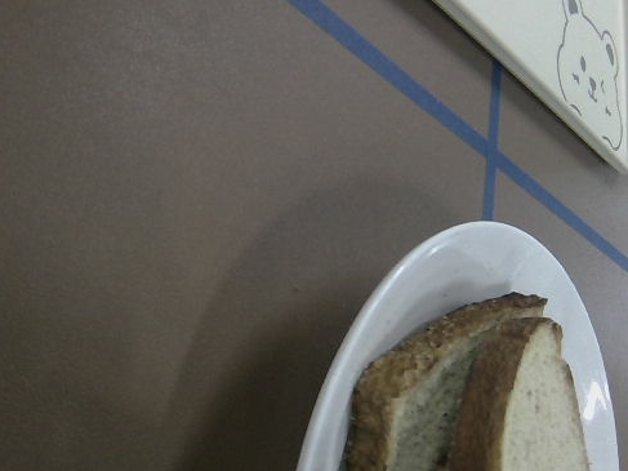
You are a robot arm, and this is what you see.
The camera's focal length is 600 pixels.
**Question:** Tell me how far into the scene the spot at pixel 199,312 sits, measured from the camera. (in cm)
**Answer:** 17.3 cm.

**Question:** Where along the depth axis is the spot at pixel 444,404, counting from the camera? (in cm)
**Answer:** About 18.1 cm from the camera.

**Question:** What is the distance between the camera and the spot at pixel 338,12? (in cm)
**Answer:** Roughly 23.3 cm.

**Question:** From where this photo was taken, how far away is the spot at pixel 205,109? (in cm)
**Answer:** Roughly 18.2 cm.

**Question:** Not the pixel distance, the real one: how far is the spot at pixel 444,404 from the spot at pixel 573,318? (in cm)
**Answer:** approx 11.9 cm

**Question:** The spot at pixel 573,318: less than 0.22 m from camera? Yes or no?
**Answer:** no

